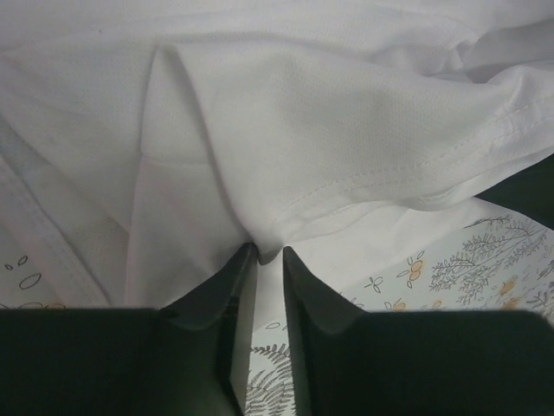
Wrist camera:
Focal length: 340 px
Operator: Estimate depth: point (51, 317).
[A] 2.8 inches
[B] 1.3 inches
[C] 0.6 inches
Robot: [B]
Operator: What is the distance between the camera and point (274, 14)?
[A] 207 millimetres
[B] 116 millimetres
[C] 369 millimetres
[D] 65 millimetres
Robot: [B]
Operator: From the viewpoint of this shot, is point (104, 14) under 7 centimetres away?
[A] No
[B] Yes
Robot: [A]
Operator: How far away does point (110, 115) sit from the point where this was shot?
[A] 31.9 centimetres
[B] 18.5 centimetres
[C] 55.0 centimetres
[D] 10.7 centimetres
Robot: [D]
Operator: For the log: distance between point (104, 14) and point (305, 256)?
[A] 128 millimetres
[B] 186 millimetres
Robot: [A]
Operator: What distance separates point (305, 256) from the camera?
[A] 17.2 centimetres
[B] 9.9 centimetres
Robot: [A]
